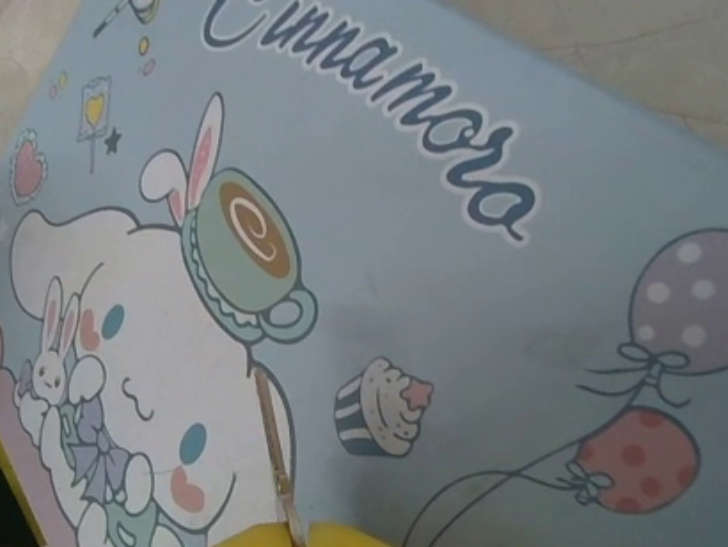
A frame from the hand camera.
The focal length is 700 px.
- farther object (the point at (554, 402) | the point at (135, 93)): point at (135, 93)
- Euclidean the point at (554, 402)–the point at (199, 95) (inches): 3
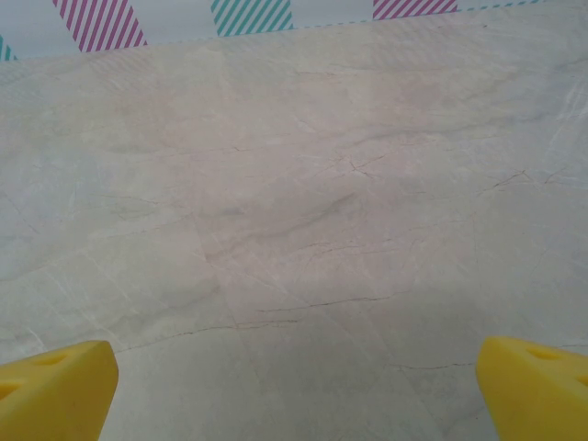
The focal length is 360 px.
- farther object (the point at (535, 240) | the point at (553, 110)): point at (553, 110)
- Euclidean the point at (50, 83)–the point at (458, 25) (inches): 16
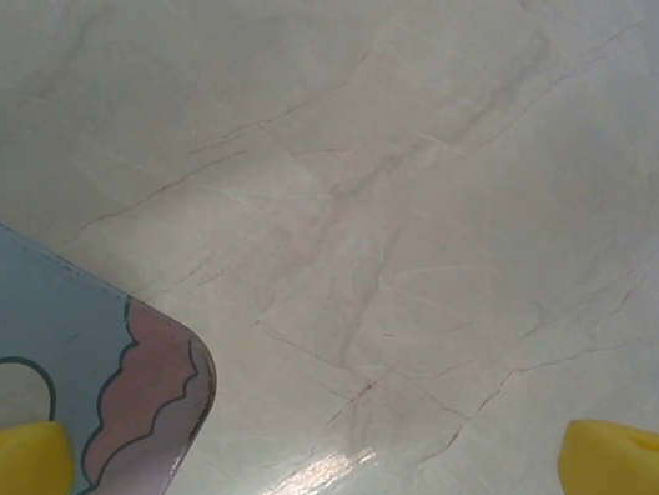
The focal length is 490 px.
- farther object (the point at (4, 368) | the point at (353, 1)): point at (353, 1)
- Euclidean the point at (4, 368)–the point at (175, 56) (inches): 5
